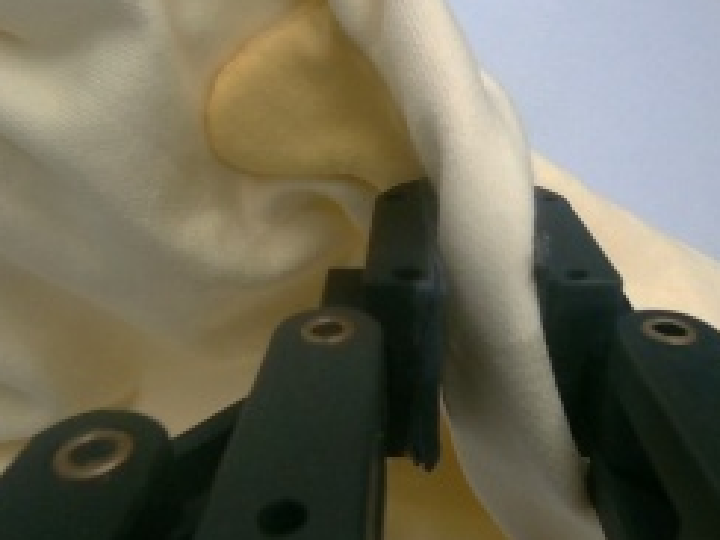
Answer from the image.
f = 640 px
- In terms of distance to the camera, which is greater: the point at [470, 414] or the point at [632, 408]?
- the point at [470, 414]
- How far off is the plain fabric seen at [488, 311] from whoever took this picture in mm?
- 89mm
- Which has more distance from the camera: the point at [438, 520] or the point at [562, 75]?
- the point at [562, 75]
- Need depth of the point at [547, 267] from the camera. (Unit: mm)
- 89mm
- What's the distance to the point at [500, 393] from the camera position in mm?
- 89mm
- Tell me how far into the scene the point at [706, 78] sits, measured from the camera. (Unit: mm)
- 291mm
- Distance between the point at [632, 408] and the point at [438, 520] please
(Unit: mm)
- 93mm
